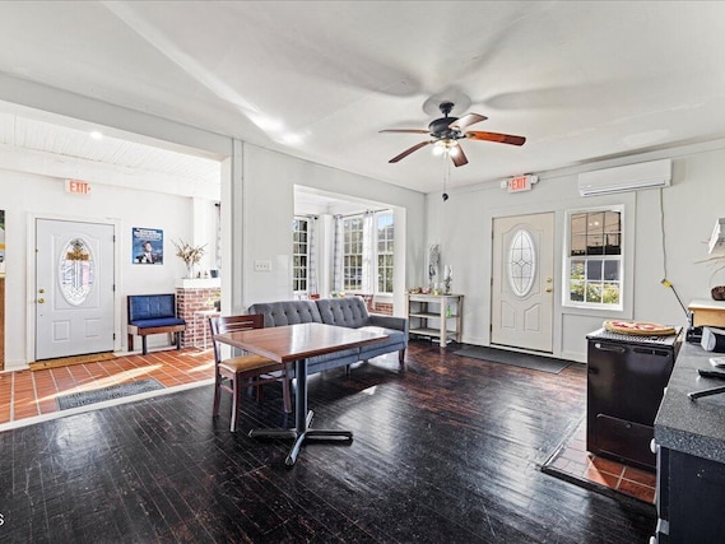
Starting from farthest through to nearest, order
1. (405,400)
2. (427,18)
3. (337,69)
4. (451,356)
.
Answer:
(451,356) > (405,400) > (337,69) > (427,18)

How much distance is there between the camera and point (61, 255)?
16.6 feet

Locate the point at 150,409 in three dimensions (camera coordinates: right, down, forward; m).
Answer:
(-1.88, 1.23, 3.21)

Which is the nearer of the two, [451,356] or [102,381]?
[102,381]

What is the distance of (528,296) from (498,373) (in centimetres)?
158

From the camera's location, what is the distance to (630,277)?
4.40 meters

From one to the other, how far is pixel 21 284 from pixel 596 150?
7437mm

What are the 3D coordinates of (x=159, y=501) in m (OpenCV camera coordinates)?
(-1.11, 1.26, 1.99)

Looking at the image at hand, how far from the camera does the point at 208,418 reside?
305 cm

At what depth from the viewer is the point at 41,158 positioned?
4687 millimetres

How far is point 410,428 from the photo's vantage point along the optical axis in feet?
9.36

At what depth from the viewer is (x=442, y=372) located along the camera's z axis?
4.37 metres

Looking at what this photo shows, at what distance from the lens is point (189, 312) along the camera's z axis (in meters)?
5.85

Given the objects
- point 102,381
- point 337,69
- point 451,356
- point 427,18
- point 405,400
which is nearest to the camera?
point 427,18

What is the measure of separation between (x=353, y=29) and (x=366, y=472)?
2713mm

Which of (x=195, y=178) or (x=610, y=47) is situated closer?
(x=610, y=47)

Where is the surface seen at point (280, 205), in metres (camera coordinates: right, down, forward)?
(-1.00, -0.82, 4.42)

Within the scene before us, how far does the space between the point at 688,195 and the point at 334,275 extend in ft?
18.8

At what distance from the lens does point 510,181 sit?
5.39 metres

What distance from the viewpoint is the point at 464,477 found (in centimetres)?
219

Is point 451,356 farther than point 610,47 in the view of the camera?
Yes

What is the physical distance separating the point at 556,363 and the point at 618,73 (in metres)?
3.55

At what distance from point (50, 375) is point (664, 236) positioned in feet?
24.4
